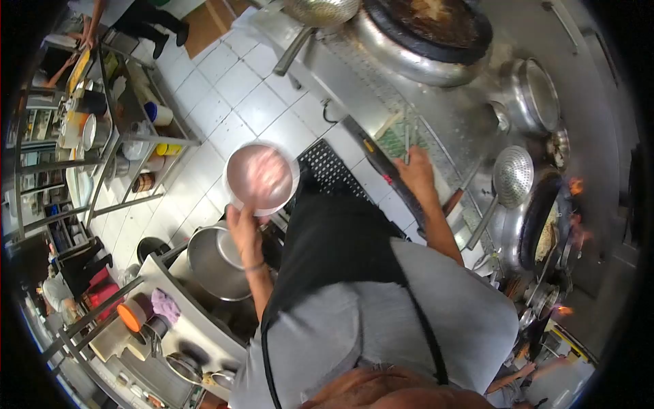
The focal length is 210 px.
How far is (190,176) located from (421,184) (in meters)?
1.541

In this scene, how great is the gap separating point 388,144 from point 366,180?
2.816ft

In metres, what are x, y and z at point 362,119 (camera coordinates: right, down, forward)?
(0.112, -0.225, 0.572)

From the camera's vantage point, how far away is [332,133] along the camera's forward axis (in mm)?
1333

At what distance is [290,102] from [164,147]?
2.808ft

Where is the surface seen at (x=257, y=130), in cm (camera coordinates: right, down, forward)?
(-45.4, -45.1, 133.3)

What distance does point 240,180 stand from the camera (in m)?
0.502

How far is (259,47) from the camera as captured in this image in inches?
47.70

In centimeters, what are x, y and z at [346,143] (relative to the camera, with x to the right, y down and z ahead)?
(14.9, -35.0, 134.2)

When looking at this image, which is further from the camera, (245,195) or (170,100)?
(170,100)

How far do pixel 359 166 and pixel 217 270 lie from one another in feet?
3.585

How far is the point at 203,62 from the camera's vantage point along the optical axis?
120.9cm

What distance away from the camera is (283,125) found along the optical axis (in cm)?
132.9

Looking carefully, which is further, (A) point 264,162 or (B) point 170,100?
(B) point 170,100

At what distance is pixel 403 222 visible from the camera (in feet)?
4.663

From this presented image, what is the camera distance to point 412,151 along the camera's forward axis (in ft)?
1.580

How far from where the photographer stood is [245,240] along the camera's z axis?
1.424 ft

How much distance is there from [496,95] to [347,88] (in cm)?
66.8

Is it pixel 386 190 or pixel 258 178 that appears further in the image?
pixel 386 190

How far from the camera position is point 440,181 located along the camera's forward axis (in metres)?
0.551

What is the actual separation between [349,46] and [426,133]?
38.6 cm
